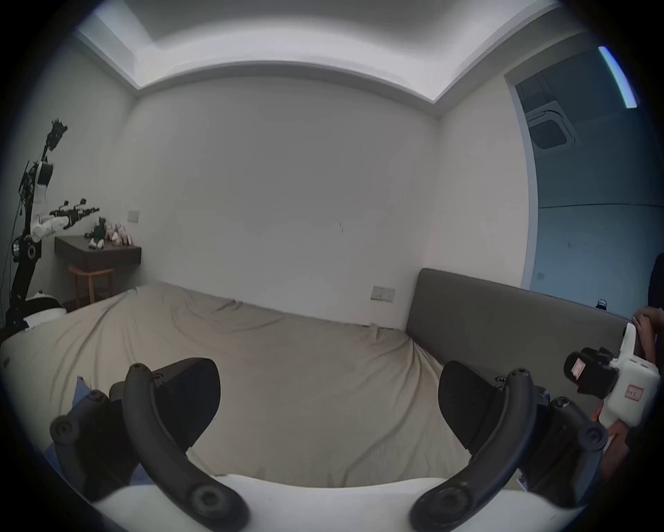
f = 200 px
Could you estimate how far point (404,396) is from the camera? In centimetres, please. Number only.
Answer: 62.9
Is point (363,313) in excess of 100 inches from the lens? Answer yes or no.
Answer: No.
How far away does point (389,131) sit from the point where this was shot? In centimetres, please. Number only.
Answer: 126.3
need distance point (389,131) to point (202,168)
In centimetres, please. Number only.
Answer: 146.5
